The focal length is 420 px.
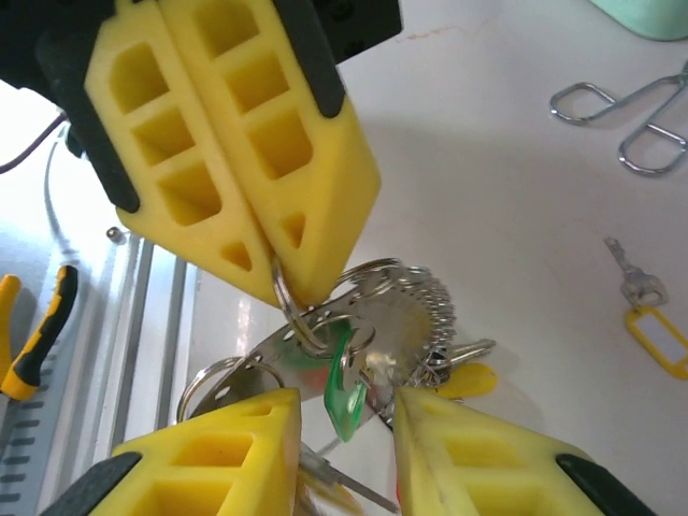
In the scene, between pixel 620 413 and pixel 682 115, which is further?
pixel 682 115

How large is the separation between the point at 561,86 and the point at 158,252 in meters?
0.359

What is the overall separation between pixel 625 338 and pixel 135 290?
0.335 m

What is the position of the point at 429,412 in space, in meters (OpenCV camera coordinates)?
(0.017, 0.029, 0.079)

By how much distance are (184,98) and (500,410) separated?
0.790 ft

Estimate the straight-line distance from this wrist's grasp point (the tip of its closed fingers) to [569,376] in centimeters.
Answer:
21.0

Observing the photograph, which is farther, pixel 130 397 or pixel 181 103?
pixel 130 397

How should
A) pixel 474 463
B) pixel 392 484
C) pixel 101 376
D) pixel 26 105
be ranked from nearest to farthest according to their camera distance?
pixel 474 463
pixel 392 484
pixel 101 376
pixel 26 105

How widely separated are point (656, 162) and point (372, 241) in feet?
0.716

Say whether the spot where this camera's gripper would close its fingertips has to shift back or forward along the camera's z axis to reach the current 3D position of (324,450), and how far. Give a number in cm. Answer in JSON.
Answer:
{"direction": "forward", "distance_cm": 15.5}

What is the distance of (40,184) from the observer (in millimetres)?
380

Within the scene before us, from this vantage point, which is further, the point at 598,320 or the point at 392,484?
the point at 598,320

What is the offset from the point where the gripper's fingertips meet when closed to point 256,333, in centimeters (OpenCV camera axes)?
(-6.0, 1.8, 19.5)

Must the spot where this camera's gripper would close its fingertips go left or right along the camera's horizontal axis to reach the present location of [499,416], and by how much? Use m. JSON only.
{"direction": "right", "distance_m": 0.091}

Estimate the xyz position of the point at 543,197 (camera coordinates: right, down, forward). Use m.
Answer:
(0.148, -0.045, 0.309)

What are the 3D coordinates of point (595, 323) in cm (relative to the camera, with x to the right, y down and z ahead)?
(15.9, 4.1, 26.3)

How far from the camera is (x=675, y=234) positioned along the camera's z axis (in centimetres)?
28.2

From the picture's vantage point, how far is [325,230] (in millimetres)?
78

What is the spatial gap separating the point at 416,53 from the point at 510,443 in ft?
1.307

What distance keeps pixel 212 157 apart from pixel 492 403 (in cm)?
23.1

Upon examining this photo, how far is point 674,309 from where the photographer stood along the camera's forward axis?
26.1 centimetres

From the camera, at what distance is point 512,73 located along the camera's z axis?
1.209 feet

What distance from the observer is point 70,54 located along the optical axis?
8.1 cm

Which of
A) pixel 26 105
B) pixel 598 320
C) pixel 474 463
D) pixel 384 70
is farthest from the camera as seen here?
pixel 26 105

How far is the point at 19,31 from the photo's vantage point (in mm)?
89

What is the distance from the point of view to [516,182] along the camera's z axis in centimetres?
31.7

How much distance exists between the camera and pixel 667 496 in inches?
8.62
